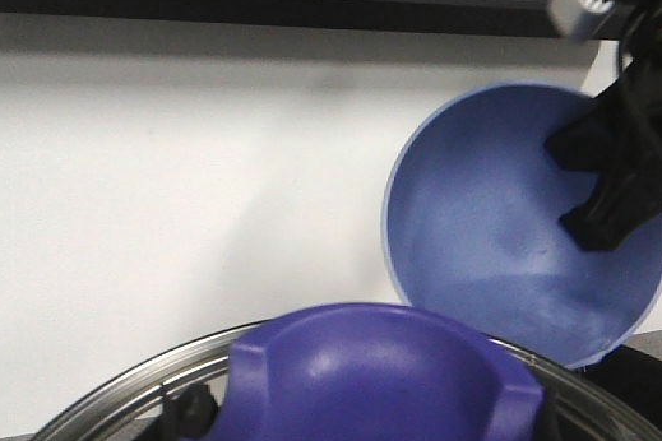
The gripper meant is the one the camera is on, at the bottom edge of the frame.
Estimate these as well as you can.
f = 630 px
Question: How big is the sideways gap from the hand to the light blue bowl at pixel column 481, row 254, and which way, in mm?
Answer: 67 mm right.

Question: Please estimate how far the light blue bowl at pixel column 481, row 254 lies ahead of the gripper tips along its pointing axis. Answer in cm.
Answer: Approximately 22.0 cm.

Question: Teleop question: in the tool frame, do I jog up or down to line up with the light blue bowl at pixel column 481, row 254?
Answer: Down.

